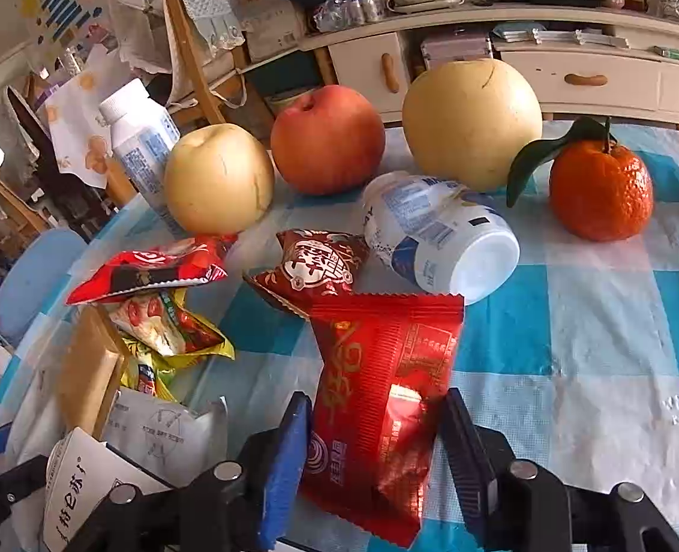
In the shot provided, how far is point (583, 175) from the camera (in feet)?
0.441

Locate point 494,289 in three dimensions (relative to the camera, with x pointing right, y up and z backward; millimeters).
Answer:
(66, -5, -147)

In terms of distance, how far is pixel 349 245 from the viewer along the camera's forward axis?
7.23 inches

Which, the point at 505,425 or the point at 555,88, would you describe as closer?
the point at 505,425

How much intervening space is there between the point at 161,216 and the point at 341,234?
7.07 inches

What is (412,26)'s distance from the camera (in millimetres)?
945

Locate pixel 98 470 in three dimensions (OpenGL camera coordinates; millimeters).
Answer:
(-83, -62, -91)

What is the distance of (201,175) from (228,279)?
6.8 cm

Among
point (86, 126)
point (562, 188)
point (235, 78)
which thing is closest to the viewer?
point (562, 188)

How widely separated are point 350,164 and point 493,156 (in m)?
0.090

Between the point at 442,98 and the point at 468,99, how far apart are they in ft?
0.047

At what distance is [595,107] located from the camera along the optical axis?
34.78 inches

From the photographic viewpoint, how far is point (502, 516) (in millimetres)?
57

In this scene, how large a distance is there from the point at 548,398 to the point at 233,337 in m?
0.151

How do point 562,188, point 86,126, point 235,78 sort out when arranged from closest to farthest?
point 562,188, point 86,126, point 235,78

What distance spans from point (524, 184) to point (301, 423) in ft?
0.548

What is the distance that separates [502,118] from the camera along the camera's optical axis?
0.157 metres

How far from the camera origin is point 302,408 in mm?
103

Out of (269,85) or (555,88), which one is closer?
(555,88)

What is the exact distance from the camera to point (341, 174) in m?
0.228

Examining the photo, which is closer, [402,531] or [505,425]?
[402,531]

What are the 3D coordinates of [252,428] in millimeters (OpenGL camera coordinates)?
(-38, -64, -143)

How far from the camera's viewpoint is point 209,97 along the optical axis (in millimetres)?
1120
